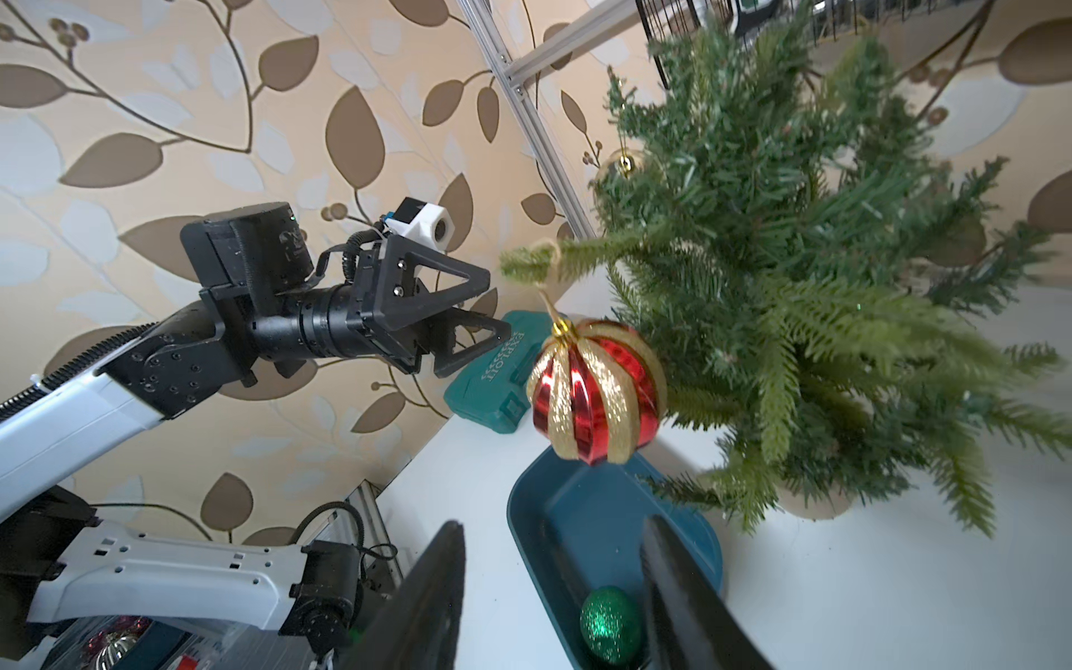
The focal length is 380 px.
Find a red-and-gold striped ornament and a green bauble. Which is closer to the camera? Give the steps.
Red-and-gold striped ornament: at (597, 380), depth ≈ 18.2 cm
Green bauble: at (612, 629), depth ≈ 34.8 cm
Compare the depths: 18.2 < 34.8
Closer to the camera: red-and-gold striped ornament
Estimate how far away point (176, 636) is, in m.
0.685
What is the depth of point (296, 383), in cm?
69.1
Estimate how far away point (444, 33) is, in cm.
71.8
